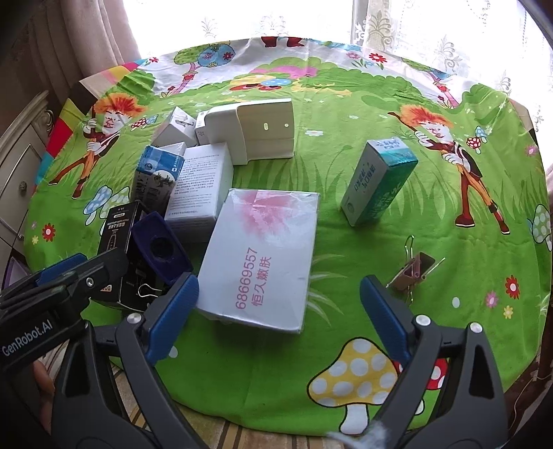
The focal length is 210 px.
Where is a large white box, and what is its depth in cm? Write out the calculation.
Pixel: (259, 256)
Opposite edges: (206, 250), (311, 264)
Size in pixels = √((311 − 206)² + (264 − 250)²) = 106 px
Physical size ≈ 6.4 cm
Distance from the camera = focal length × physical size ÷ size in pixels = 210 × 6.4 ÷ 106 = 12.7 cm
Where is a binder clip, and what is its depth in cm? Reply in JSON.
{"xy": [413, 273], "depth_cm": 11.6}
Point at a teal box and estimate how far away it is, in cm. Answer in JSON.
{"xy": [378, 183], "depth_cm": 12.0}
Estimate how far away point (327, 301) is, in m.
0.137
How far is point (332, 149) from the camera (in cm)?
22.2
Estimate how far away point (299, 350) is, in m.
0.119
